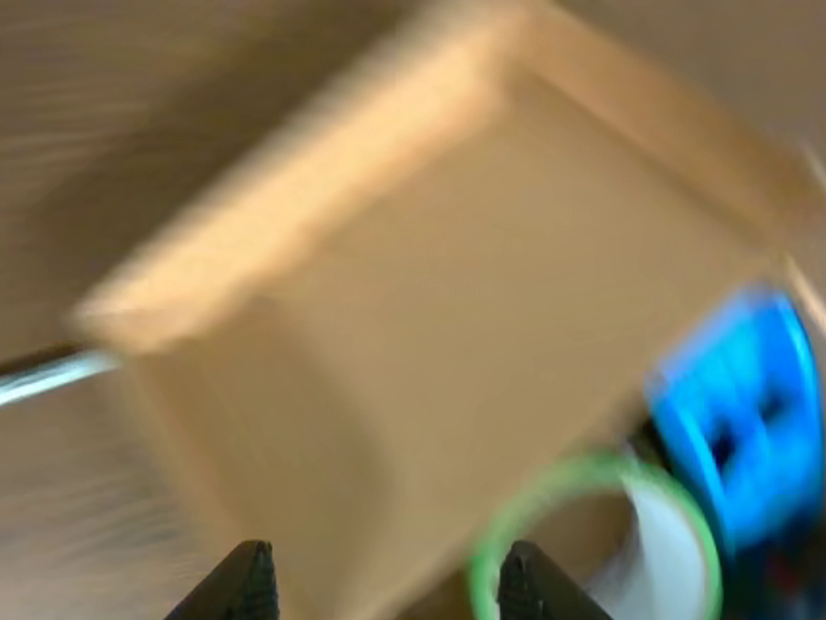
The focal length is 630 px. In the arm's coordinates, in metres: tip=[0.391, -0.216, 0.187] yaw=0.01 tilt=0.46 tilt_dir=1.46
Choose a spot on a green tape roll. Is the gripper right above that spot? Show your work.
Green tape roll: at (662, 599)
Going straight down, the gripper lands at: (374, 448)
Error right in the picture ≈ 0.113 m
Error up in the picture ≈ -0.063 m
Picture right, in the arm's axes = (cos(yaw), sin(yaw)) = (cos(0.01), sin(0.01)) = (1.000, 0.010)
Picture up, in the arm's axes = (-sin(yaw), cos(yaw)) = (-0.010, 1.000)
Move = error right · picture right + error up · picture up = 0.113 · (1.000, 0.010) + (-0.063) · (-0.010, 1.000) = (0.114, -0.062) m
Goal = tip + move = (0.391, -0.216) + (0.114, -0.062) = (0.505, -0.278) m
Distance to move = √(0.114² + (-0.062)²) = 0.130 m
Lined up (within 0.02 m)? 0.130 ≥ 0.02, so no
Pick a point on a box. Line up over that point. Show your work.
Box: at (392, 319)
Going straight down, the gripper lands at: (374, 448)
Error right in the picture ≈ 0.006 m
Error up in the picture ≈ 0.044 m
Picture right, in the arm's axes = (cos(yaw), sin(yaw)) = (cos(0.01), sin(0.01)) = (1.000, 0.010)
Picture up, in the arm's axes = (-sin(yaw), cos(yaw)) = (-0.010, 1.000)
Move = error right · picture right + error up · picture up = 0.006 · (1.000, 0.010) + 0.044 · (-0.010, 1.000) = (0.006, 0.044) m
Goal = tip + move = (0.391, -0.216) + (0.006, 0.044) = (0.397, -0.172) m
Distance to move = √(0.006² + 0.044²) = 0.044 m
Lined up already (within 0.02 m)? 0.044 ≥ 0.02, so no
